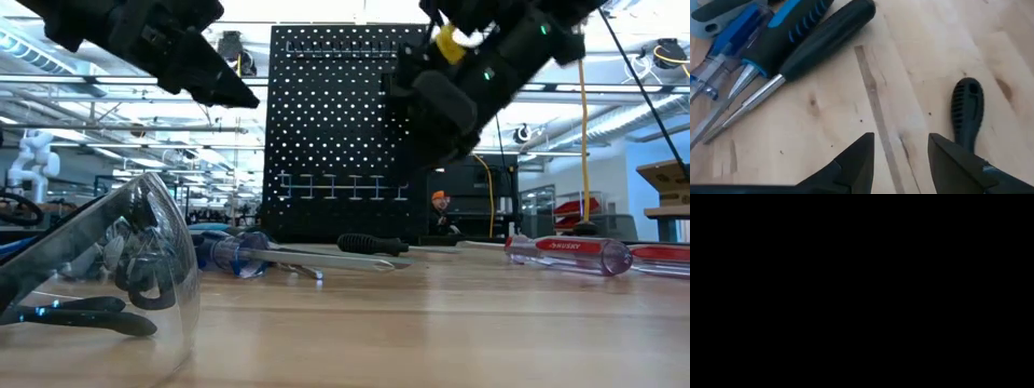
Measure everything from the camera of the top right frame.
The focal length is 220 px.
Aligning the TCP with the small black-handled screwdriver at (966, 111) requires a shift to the right.
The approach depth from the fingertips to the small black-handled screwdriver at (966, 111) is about 7.1 cm.
